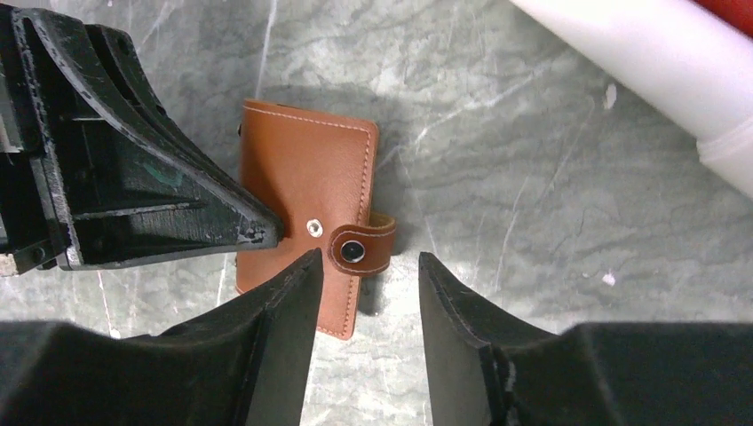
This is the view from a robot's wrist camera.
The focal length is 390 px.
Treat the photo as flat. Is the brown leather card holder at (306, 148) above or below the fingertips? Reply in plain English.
In the photo, the brown leather card holder at (306, 148) is above the fingertips.
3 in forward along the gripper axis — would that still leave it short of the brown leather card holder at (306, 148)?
No.
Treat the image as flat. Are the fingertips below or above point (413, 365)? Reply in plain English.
In the image, the fingertips are above point (413, 365).
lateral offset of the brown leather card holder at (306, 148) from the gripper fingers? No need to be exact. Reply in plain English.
Lining my fingers up with the brown leather card holder at (306, 148) takes a sideways move of 3 cm left.
